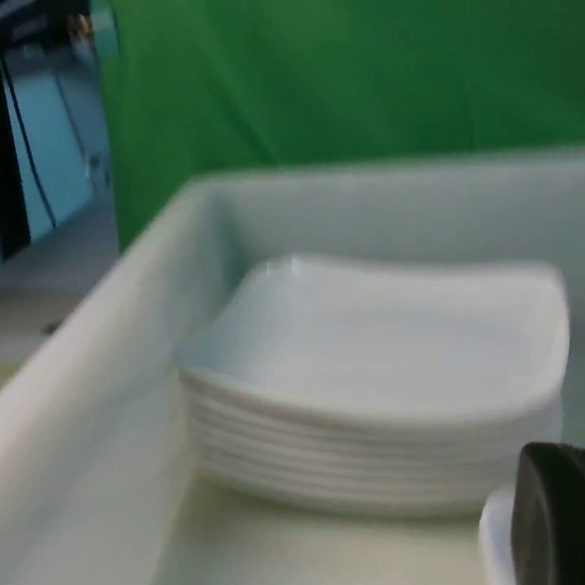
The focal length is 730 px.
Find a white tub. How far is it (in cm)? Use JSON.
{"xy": [62, 498], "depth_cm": 30.4}
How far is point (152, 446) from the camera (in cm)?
41.3
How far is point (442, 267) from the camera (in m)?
0.608
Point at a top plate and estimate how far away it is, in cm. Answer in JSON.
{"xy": [348, 342], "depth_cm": 50.8}
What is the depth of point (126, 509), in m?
0.372
